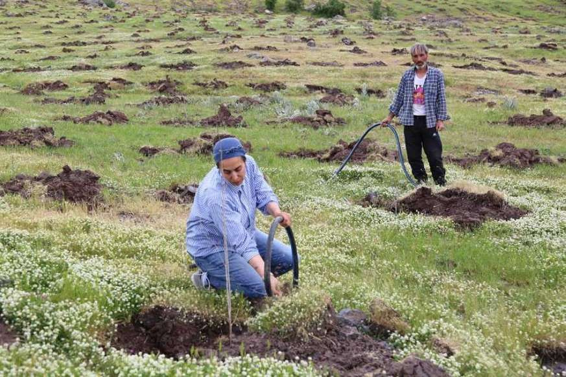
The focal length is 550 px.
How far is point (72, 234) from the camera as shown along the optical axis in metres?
9.36

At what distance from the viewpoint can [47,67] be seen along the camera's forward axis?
41.2 m

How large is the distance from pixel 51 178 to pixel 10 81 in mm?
24851

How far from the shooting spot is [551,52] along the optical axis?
52.8m

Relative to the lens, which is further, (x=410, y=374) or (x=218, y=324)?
(x=218, y=324)

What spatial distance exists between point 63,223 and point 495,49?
177 feet

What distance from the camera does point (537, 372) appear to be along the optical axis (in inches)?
223

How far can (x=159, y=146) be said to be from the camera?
59.6ft

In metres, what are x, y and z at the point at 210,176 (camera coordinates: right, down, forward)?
(-0.93, -0.15, 6.96)

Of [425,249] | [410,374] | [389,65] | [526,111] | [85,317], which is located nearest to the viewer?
[410,374]

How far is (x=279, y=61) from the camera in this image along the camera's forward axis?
42688mm

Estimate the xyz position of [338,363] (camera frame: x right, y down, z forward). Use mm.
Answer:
(581, 1829, 5691)

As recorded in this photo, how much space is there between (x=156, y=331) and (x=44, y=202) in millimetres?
6391

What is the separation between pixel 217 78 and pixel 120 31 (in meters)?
36.1

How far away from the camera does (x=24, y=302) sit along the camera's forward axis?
6102 mm

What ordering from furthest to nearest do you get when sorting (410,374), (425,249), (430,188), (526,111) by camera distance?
(526,111) → (430,188) → (425,249) → (410,374)

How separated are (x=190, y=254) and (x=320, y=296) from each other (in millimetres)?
1866

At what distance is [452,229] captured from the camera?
1056 centimetres

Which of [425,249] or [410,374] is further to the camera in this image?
[425,249]

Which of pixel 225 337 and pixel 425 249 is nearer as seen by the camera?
pixel 225 337

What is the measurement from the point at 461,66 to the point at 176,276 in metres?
40.2

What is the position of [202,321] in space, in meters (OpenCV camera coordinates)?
(-0.97, 1.61, 6.61)

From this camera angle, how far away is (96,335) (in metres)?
6.05
